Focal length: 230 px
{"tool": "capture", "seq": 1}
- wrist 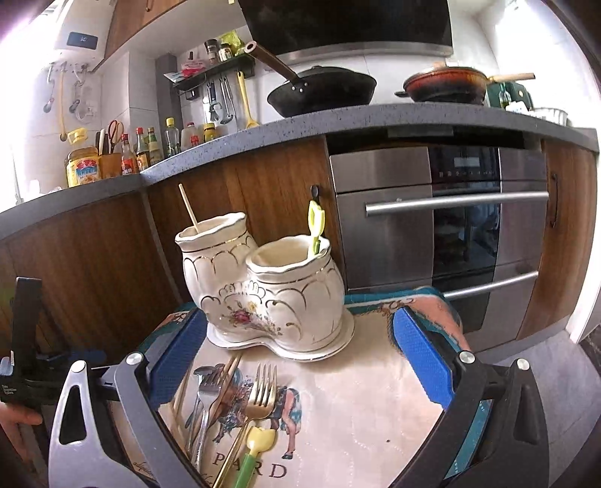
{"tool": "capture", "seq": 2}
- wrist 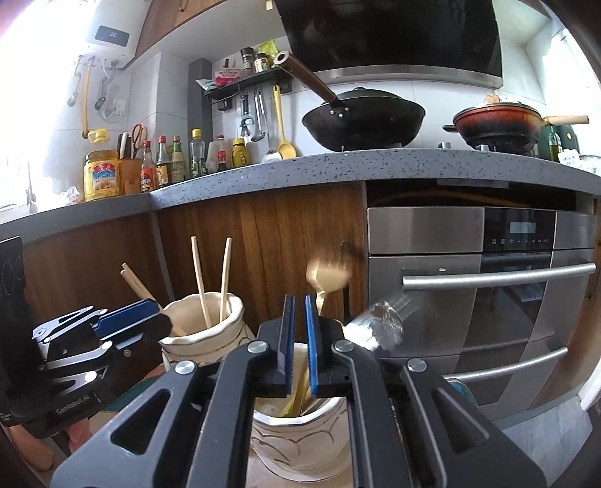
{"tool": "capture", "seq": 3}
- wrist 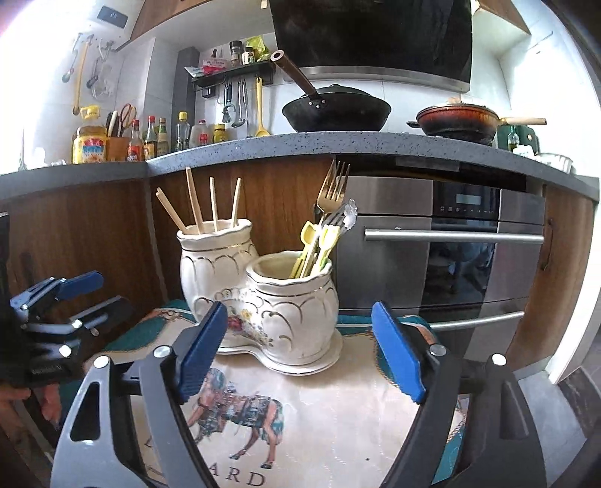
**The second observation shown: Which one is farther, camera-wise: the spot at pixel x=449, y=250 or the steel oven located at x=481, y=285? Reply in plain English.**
I'd go with the spot at pixel x=449, y=250.

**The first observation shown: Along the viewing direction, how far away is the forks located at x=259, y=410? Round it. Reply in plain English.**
Around 0.17 meters.

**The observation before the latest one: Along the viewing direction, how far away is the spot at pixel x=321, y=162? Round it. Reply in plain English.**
Close to 0.31 meters.

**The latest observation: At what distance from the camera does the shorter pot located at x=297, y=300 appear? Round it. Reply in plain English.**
I'd say 0.19 meters.

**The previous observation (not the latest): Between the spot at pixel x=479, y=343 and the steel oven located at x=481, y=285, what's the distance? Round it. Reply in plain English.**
I'd say 0.17 meters.

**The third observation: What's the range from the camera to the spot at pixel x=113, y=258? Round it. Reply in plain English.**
I'd say 0.40 meters.

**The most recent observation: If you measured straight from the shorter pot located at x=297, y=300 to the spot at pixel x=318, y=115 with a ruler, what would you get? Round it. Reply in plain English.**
Around 0.57 meters.

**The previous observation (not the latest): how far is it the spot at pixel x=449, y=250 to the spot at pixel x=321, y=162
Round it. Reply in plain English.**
Roughly 0.24 meters.

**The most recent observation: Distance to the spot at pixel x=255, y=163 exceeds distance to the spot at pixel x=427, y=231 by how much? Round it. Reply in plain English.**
It's 0.06 meters deeper.

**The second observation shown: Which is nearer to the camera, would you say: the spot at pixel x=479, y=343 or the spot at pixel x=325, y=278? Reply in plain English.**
The nearer one is the spot at pixel x=325, y=278.

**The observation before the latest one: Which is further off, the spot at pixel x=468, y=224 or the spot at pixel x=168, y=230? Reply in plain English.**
The spot at pixel x=168, y=230 is the more distant one.

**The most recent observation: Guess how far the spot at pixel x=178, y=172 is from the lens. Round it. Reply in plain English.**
Roughly 0.48 meters.

